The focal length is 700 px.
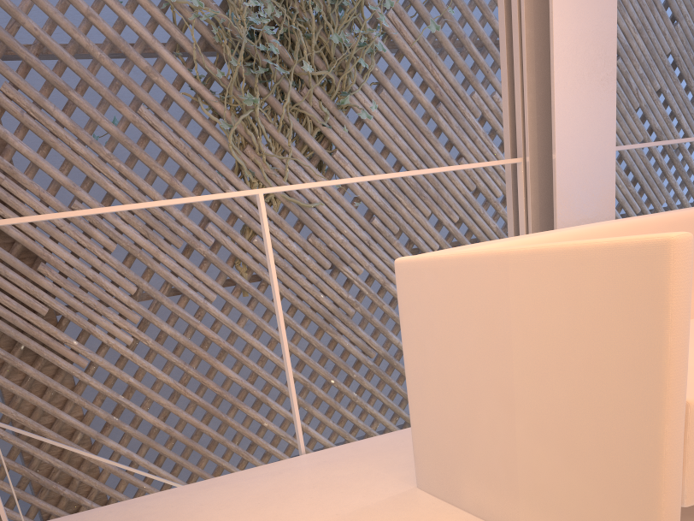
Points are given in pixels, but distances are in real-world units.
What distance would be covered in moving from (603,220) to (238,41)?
1.68 metres

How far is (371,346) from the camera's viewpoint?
10.4 ft

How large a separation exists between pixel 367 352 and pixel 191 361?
771 mm

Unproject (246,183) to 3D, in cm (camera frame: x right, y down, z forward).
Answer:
(-37, -26, 291)

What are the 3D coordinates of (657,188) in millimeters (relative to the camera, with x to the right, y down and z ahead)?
(1617, -335, 4081)

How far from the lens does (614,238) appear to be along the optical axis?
707 millimetres

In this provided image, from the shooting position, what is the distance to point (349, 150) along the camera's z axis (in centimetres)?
312

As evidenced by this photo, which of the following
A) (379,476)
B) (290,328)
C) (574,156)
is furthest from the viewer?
(290,328)

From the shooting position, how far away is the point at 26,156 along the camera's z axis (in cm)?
251

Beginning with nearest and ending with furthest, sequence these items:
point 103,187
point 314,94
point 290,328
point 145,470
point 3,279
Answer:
point 3,279 → point 103,187 → point 314,94 → point 145,470 → point 290,328

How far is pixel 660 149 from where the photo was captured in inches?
223

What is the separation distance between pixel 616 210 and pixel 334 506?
3.35 m

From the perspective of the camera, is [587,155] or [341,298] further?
[341,298]

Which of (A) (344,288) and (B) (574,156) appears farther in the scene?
(A) (344,288)

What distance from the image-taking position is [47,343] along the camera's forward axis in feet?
8.11

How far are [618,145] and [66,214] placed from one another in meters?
3.27

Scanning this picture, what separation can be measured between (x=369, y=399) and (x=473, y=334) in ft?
7.73

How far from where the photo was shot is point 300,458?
1.35 meters

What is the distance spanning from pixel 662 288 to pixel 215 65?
96.9 inches

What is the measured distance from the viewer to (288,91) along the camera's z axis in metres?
2.93

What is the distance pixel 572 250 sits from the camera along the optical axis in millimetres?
745

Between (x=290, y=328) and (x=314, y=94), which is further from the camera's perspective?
(x=290, y=328)

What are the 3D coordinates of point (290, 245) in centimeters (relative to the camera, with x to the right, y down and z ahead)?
(-22, -5, 297)
